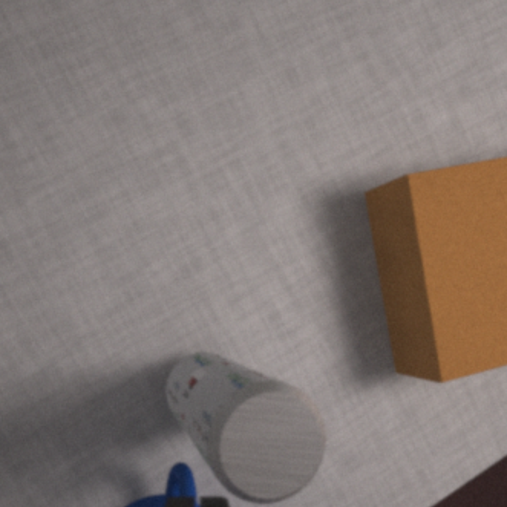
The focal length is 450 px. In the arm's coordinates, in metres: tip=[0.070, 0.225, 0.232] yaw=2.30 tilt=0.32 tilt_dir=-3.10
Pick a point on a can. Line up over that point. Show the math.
Can: pixel (247, 426)
Going straight down, the gripper lands at: (130, 365)
Offset right in the picture ~ 0.040 m
Offset up in the picture ~ -0.009 m
Picture right, in the arm's axes = (cos(yaw), sin(yaw)) = (cos(2.30), sin(2.30)) = (-0.666, 0.746)
Picture up, in the arm's axes = (-sin(yaw), cos(yaw)) = (-0.746, -0.666)
Move = offset right * picture right + offset up * picture up = 0.040 * (-0.666, 0.746) + (-0.009) * (-0.746, -0.666) = (-0.020, 0.036) m
Goal = tip + move = (0.070, 0.225) + (-0.020, 0.036) = (0.050, 0.261) m
Distance to move = sqrt((-0.020)**2 + 0.036**2) = 0.041 m
Lined up before the move (within 0.02 m)? 0.041 >= 0.02, so no
